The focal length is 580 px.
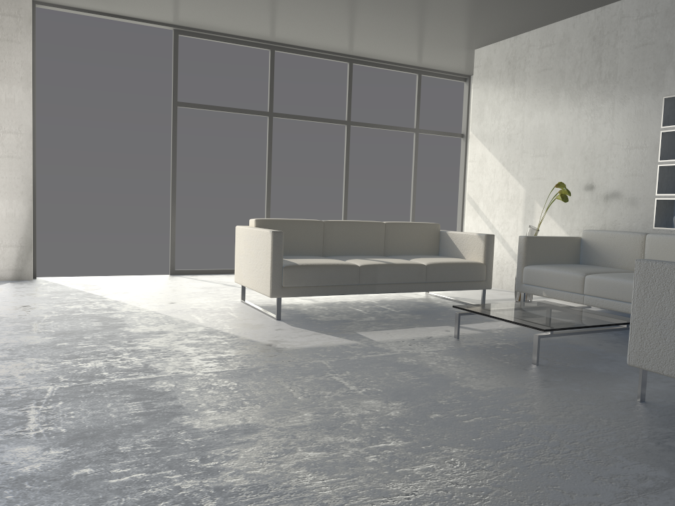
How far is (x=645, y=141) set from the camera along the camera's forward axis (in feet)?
14.8

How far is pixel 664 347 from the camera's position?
7.39 ft

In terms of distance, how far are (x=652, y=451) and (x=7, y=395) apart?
90.8 inches

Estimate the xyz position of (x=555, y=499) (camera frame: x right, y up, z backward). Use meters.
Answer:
(0.58, -0.66, -1.56)

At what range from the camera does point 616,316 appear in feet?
11.1

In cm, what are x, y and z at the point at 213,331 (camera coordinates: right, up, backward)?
(-73, -46, -347)

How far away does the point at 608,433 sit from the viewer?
2.06 m

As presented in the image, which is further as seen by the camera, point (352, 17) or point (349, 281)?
point (352, 17)

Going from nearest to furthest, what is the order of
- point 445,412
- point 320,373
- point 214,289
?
1. point 445,412
2. point 320,373
3. point 214,289

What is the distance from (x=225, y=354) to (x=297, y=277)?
1038 mm

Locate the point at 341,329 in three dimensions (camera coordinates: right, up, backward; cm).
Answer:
(3, -48, -364)

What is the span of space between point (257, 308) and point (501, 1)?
3189 millimetres

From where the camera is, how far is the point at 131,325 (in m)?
3.55

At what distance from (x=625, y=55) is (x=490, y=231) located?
2.08 m

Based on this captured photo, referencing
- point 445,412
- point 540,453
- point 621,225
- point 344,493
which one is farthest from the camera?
point 621,225

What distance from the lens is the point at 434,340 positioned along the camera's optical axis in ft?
11.3

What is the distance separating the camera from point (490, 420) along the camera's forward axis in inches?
84.5

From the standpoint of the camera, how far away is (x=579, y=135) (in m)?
5.05

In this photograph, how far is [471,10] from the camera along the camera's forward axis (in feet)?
16.6

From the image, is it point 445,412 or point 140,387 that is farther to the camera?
point 140,387

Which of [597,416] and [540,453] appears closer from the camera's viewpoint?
[540,453]

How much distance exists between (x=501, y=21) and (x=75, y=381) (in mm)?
4684

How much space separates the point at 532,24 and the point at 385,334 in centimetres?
349
